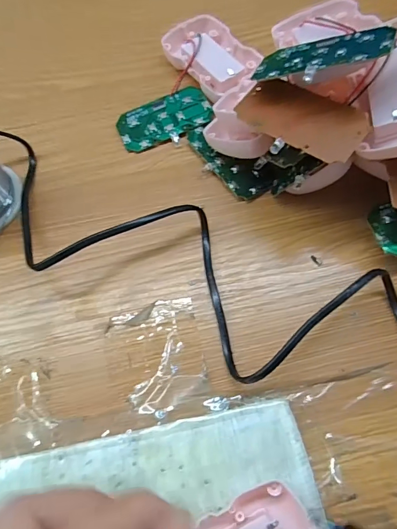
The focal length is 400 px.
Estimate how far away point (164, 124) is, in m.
0.312
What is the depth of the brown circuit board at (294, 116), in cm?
23.2
